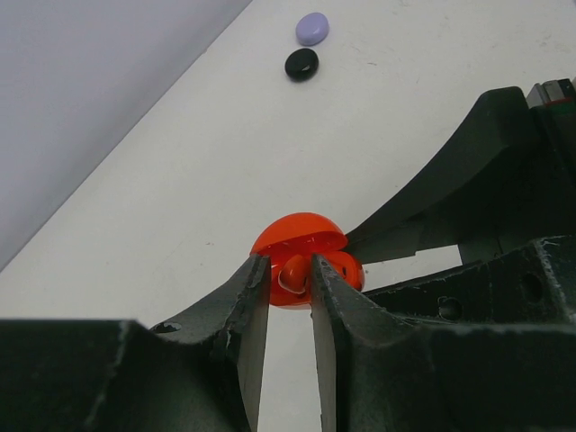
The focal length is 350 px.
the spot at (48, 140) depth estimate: 549 mm
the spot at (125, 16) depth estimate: 515 mm
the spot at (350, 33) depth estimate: 496 mm
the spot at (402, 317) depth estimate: 135 mm
